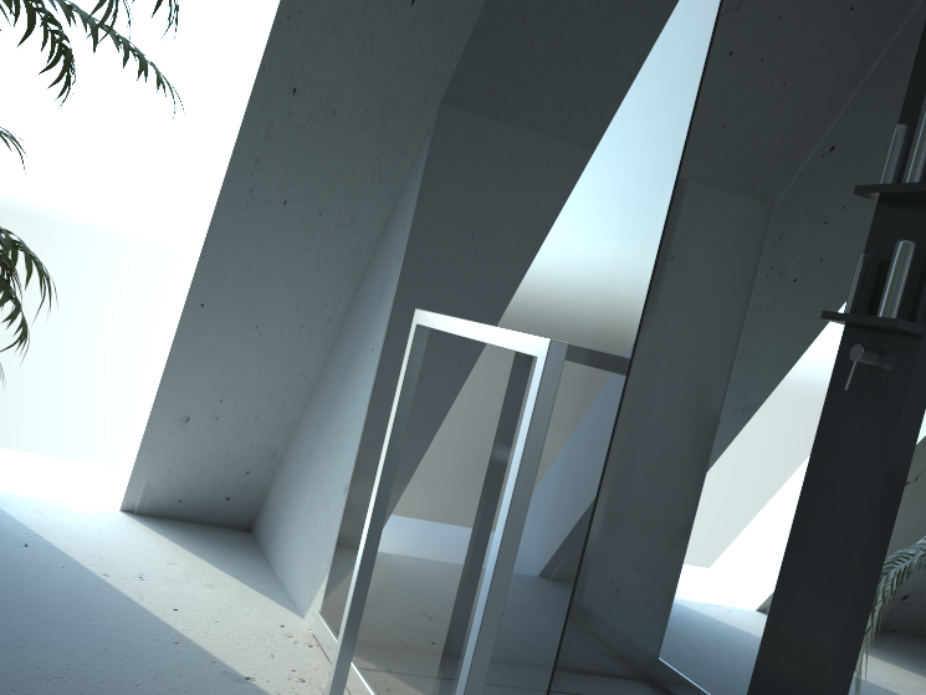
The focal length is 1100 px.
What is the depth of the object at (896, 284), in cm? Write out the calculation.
Edges: (907, 239), (886, 318)
Real size ≈ 17.7 cm
Size in pixels = sqrt((907 - 886)^2 + (318 - 239)^2) = 82 px
Distance from the camera = focal length * real size / size in pixels = 1100 * 17.7 / 82 = 237.4 cm
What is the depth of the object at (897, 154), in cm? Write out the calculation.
Edges: (904, 124), (889, 184)
Real size ≈ 13.9 cm
Size in pixels = sqrt((904 - 889)^2 + (184 - 124)^2) = 62 px
Distance from the camera = focal length * real size / size in pixels = 1100 * 13.9 / 62 = 246.6 cm
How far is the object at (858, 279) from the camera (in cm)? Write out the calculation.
Edges: (863, 252), (850, 313)
Real size ≈ 14.3 cm
Size in pixels = sqrt((863 - 850)^2 + (313 - 252)^2) = 62 px
Distance from the camera = focal length * real size / size in pixels = 1100 * 14.3 / 62 = 253.7 cm
